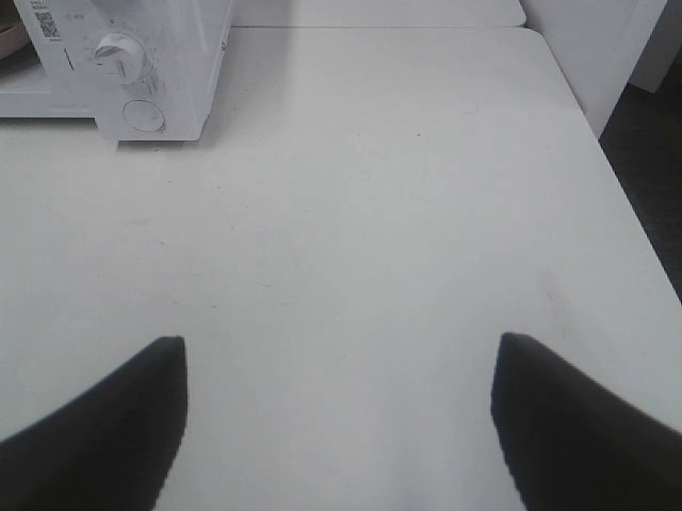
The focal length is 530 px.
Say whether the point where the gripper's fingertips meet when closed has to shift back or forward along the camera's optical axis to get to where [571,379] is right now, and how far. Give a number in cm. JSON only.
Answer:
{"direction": "back", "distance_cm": 2.5}

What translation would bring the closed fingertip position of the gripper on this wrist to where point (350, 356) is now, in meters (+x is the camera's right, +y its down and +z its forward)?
(0.006, 0.055, 0.259)

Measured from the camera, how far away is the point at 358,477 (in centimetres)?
32.6

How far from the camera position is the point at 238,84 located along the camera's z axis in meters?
0.60

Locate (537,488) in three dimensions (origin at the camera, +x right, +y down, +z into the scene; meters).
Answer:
(0.037, 0.048, 0.101)

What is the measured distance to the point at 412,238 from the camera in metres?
0.45

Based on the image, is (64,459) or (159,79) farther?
(159,79)

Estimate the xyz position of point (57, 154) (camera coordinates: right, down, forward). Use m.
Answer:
(-0.275, -0.078, 0.520)

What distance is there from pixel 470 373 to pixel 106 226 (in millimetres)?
324

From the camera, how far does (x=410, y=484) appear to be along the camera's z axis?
32.3 cm

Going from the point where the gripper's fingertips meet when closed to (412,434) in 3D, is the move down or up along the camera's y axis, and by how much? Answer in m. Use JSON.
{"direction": "down", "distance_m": 0.097}

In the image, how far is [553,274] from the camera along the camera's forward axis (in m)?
0.43

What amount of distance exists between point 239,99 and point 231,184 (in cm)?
13.5

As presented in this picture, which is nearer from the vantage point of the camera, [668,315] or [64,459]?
[64,459]

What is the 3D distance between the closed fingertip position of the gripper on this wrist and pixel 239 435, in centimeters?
25.3

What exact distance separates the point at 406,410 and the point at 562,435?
27.5cm

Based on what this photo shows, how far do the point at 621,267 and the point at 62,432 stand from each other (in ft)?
1.47

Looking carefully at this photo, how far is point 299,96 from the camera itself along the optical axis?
589 mm

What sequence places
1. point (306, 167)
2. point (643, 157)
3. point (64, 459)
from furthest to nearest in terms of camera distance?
point (643, 157) > point (306, 167) > point (64, 459)

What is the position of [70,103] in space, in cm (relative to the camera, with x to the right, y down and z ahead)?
(-24.2, -11.8, 48.1)

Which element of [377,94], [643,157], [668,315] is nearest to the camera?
[668,315]

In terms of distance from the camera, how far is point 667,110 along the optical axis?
166.4 centimetres

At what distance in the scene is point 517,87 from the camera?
60.3cm

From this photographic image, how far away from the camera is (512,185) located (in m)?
0.50

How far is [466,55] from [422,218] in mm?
281

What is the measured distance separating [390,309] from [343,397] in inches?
3.11
